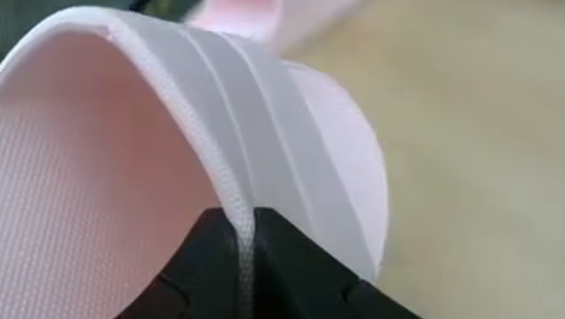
Prompt: How much extra distance from the camera does point (476,221) have compared with point (328,276)? Report lengths in mm. Format: JSON
Response: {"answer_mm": 196}

Prompt: Work out how far point (490,23) is from the camera's viewpoint. Report lengths in mm. Format: JSON
Response: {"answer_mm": 384}

Prompt: Of point (111,216) and point (531,80), which sits deeper in the scene? Format: JSON
Response: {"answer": "point (531,80)"}

Prompt: What's the depth to point (484,212)? Report lengths in mm. Format: JSON
Response: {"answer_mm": 276}

Prompt: Please report the distance between the lens and point (527,56). Report lengths in mm. Format: JSON
Response: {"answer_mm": 347}

